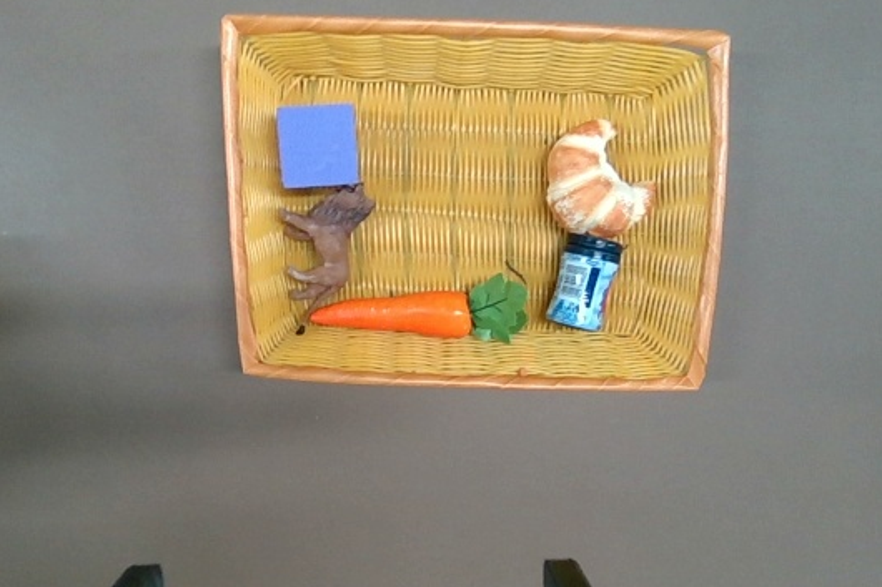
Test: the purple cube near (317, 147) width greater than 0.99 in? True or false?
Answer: True.
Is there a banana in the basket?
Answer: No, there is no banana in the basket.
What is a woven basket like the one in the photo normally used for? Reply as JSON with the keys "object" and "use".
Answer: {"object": "woven basket", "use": "holding and carrying things"}
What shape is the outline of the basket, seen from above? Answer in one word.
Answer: Rectangle
